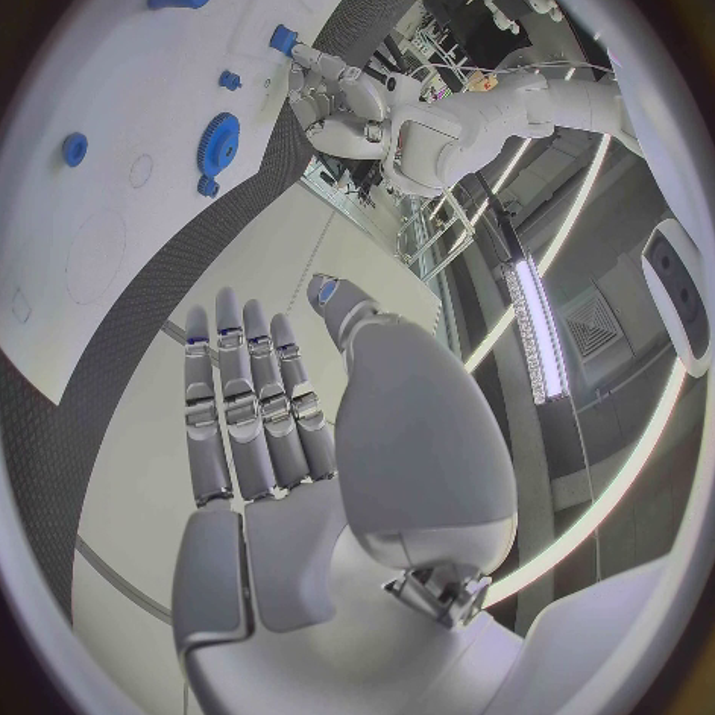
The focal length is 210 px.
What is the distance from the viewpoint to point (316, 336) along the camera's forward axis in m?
1.073

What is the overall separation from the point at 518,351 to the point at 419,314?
3.890 ft

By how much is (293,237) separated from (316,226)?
0.432ft

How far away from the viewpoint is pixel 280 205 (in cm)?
91.5

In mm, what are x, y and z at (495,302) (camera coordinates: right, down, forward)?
(1550, -484, 1967)

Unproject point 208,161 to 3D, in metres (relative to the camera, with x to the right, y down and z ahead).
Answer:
(-0.143, -0.153, 0.130)

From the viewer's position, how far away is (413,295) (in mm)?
1246

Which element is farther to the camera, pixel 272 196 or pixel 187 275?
pixel 272 196

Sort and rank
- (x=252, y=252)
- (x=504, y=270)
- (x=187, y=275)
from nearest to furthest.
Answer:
(x=187, y=275), (x=504, y=270), (x=252, y=252)

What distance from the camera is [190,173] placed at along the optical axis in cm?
12.7

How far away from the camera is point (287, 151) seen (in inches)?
13.15

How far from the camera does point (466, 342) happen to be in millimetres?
2085

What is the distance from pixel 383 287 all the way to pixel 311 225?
1.627 ft

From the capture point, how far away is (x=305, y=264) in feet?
3.372

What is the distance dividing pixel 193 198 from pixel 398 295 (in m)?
1.154

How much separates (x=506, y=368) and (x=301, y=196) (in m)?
2.059

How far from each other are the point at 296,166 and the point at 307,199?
1.818ft

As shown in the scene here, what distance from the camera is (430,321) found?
4.351 ft

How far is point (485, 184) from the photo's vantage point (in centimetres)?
51.8

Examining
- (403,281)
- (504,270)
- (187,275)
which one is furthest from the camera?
(403,281)

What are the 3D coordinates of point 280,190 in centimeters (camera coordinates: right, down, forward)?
(-21.5, -37.7, 47.7)

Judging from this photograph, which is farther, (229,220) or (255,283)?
(255,283)
